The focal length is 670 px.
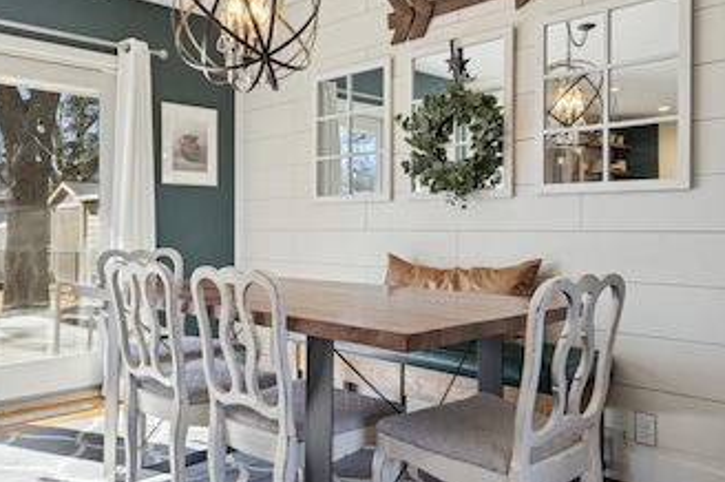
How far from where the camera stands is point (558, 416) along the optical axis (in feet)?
5.94

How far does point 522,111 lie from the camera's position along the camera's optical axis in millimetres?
3215

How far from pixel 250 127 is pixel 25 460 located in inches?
103

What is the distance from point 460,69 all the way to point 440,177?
58cm

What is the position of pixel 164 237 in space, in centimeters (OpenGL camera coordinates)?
(-132, 3, -443)

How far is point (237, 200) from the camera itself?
4.83 meters

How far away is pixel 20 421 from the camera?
356 cm

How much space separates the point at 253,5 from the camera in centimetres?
234

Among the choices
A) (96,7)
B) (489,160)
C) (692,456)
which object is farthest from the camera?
(96,7)

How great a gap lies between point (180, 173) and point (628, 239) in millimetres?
2903

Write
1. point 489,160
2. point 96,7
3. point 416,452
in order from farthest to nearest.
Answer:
point 96,7, point 489,160, point 416,452

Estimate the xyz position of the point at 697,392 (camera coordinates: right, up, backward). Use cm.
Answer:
(129, -58, -267)

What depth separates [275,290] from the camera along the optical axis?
180 cm

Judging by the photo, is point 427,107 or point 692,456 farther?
point 427,107

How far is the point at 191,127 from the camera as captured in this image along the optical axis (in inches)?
179

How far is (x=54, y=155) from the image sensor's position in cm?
398

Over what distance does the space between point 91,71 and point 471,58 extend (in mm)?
2356

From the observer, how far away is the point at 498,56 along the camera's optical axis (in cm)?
329

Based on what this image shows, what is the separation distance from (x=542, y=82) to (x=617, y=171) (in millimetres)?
553

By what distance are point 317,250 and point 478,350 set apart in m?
1.92

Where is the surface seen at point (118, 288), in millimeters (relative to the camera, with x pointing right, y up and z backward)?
(-902, -171, -2446)

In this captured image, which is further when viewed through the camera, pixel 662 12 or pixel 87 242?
pixel 87 242

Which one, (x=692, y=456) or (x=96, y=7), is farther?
(x=96, y=7)
